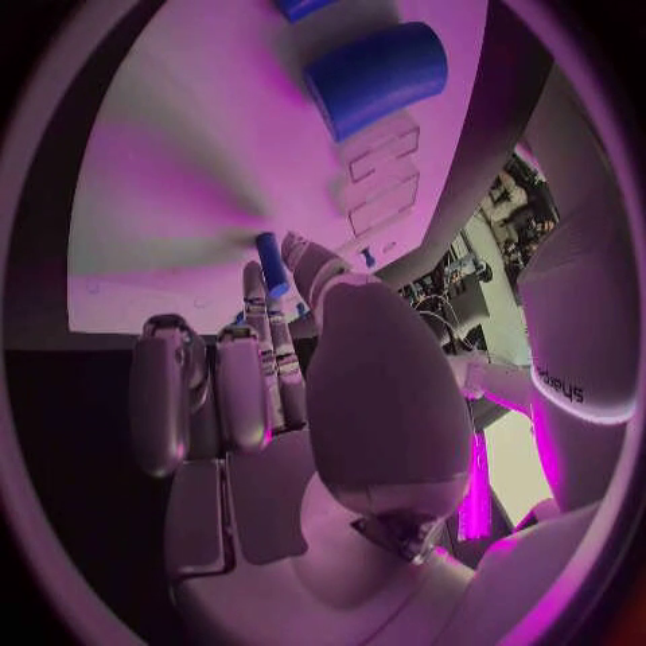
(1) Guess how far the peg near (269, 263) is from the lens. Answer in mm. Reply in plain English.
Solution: It's about 121 millimeters away.
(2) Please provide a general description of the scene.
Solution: A robotic hand with several jointed fingers reaches toward a pale work surface on which blue objects rest. Pink and purple light tints much of the view, which is framed by a dark circular border. Equipment and cables are visible in the background on the right.
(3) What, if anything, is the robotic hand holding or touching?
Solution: A small blue cylinder
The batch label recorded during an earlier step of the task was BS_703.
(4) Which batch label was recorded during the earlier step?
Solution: BS_703
